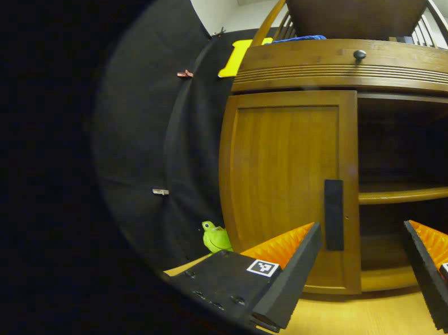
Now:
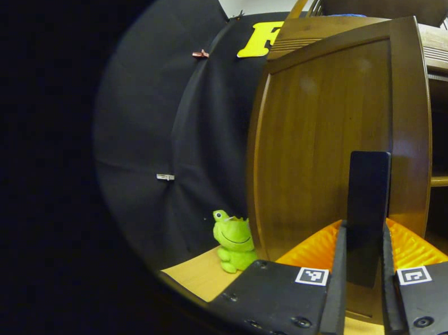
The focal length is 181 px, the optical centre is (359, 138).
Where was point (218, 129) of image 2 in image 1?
[204, 146]
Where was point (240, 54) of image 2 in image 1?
[221, 74]
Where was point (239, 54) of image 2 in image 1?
[219, 74]
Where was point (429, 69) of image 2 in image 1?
[377, 88]
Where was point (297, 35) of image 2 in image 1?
[256, 65]
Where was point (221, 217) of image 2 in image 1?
[209, 227]
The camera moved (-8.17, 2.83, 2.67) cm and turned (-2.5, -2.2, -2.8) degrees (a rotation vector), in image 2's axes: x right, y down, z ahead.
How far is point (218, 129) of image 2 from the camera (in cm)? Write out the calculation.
Match in image 1: (204, 146)
Lens distortion: too large to triangulate
Depth by eye ≈ 64.4 cm
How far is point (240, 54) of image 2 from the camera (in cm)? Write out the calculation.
Match in image 1: (221, 74)
Lens distortion: too large to triangulate
Depth by eye ≈ 70.7 cm
